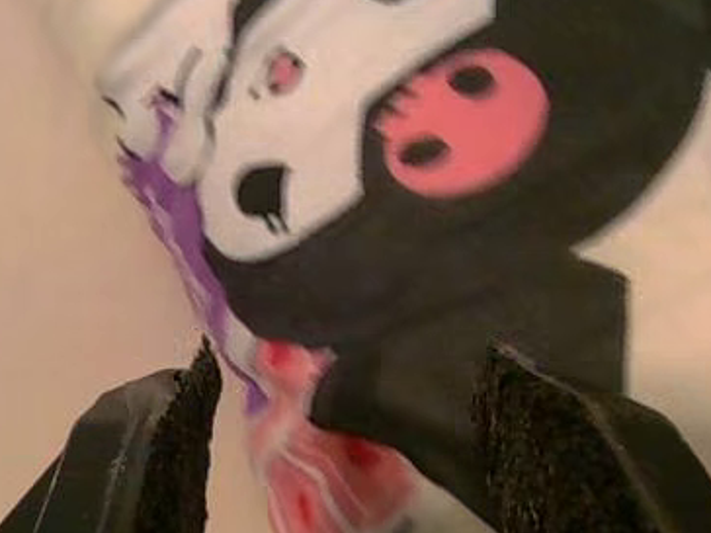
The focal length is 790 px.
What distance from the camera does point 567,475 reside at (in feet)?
0.270

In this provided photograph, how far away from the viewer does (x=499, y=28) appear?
0.199 metres

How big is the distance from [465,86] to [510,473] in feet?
0.382

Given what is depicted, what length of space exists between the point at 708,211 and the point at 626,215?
0.015m

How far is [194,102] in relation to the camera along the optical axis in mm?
238

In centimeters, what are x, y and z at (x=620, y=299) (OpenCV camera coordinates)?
(5.2, 0.7, 16.5)

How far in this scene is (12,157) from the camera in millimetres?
338

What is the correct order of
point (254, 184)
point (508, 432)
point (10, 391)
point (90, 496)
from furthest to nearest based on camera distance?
point (10, 391) > point (254, 184) > point (508, 432) > point (90, 496)

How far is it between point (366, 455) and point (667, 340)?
0.066m

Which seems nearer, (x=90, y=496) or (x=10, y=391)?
(x=90, y=496)

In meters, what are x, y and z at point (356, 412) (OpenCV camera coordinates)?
(0.000, 0.033, 0.178)

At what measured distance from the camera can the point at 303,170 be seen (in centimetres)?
20.3

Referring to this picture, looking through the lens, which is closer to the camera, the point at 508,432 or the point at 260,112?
the point at 508,432

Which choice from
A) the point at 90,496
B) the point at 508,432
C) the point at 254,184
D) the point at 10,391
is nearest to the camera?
the point at 90,496

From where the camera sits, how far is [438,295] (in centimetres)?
17.6

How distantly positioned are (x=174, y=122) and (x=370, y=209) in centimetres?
8.6

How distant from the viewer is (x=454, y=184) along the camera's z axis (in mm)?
185

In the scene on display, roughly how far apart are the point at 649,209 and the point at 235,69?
12.0cm

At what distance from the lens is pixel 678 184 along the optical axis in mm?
173

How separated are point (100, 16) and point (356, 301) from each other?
162mm

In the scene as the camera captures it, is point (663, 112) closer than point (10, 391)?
Yes

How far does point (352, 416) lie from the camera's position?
0.179 meters

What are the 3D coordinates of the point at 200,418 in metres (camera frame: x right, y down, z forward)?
(-0.019, 0.019, 0.095)
